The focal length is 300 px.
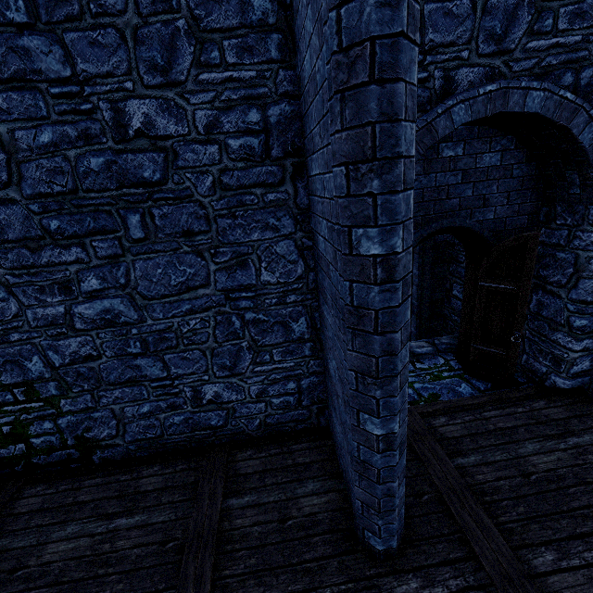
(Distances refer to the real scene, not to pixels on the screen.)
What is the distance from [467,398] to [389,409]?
3374 mm

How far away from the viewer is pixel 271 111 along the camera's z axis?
3137mm

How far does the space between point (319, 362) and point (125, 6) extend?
437 centimetres

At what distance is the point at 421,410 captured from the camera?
4.76 meters

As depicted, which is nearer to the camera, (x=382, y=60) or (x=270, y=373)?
(x=382, y=60)

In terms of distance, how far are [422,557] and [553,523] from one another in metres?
1.47

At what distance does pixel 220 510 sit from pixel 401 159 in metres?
4.20

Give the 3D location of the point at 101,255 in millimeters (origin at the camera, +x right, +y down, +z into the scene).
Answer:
(-2282, -482, 3469)

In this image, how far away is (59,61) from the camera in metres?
2.83

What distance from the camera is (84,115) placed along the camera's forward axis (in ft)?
9.82

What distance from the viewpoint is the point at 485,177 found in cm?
427

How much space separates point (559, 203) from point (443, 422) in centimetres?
360

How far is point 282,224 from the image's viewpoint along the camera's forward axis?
11.6 feet

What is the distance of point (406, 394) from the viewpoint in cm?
248

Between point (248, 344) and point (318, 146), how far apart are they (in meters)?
2.60

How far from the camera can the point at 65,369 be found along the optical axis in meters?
3.91

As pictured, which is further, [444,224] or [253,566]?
[444,224]

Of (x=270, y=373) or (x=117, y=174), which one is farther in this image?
(x=270, y=373)

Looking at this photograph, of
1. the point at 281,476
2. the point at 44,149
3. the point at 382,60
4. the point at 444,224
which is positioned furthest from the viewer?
the point at 444,224

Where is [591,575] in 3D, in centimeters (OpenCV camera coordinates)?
(271, 256, 272)

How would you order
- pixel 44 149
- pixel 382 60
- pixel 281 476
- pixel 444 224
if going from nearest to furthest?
1. pixel 382 60
2. pixel 44 149
3. pixel 281 476
4. pixel 444 224

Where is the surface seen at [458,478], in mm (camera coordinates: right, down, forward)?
(1996, 2248, 3660)

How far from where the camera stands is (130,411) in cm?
423
